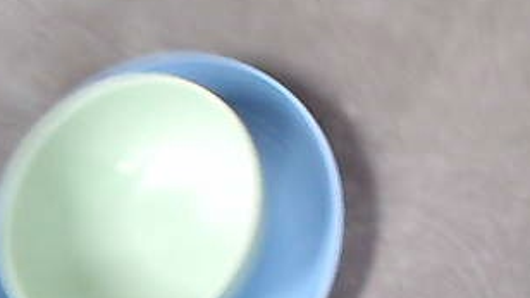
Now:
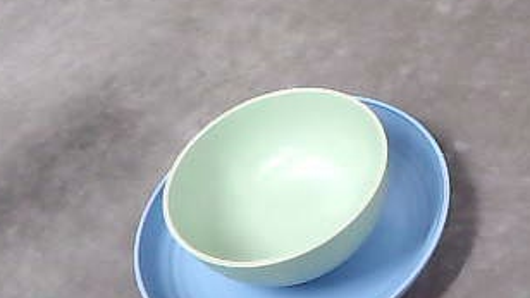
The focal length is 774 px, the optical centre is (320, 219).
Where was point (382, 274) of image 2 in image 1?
out of view
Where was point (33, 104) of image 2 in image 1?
out of view
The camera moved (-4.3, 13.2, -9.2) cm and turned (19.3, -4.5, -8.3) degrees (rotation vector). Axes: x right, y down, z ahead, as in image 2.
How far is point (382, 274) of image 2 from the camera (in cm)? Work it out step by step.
Match in image 1: out of view, so can't triangulate
Estimated depth ~ 44.1 cm
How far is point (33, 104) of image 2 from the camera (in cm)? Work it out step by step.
Match in image 1: out of view, so can't triangulate
Estimated depth ~ 66.0 cm
